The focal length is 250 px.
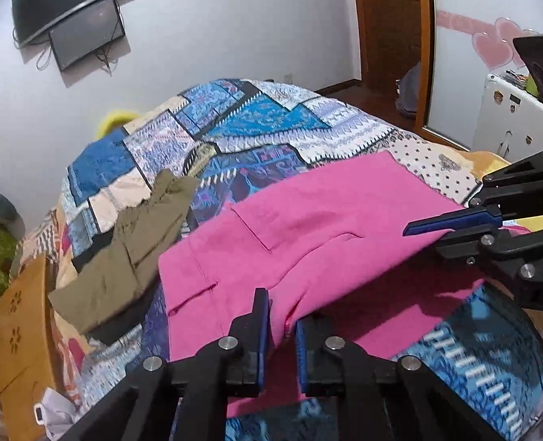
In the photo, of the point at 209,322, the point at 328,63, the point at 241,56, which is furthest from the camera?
the point at 328,63

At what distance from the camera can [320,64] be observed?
1822 mm

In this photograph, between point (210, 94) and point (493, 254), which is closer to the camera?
point (493, 254)

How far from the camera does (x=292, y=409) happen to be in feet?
0.382

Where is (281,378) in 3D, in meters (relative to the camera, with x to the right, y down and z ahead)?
(0.005, 0.094, 0.127)

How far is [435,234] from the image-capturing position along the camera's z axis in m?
0.104

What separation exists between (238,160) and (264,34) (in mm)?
1598

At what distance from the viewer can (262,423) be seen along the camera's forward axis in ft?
0.384

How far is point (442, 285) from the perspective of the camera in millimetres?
138

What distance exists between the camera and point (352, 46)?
1868 millimetres

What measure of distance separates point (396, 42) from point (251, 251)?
2.234 m

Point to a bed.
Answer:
(263,119)

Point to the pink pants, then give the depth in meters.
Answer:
(320, 231), 0.215 meters

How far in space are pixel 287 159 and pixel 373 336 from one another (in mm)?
324

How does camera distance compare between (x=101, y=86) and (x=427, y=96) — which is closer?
(x=101, y=86)

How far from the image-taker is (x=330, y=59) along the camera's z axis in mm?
1845

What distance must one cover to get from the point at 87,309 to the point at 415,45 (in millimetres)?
2338

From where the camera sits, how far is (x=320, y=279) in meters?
0.109

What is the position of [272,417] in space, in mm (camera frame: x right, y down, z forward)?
(-1, 122, 117)
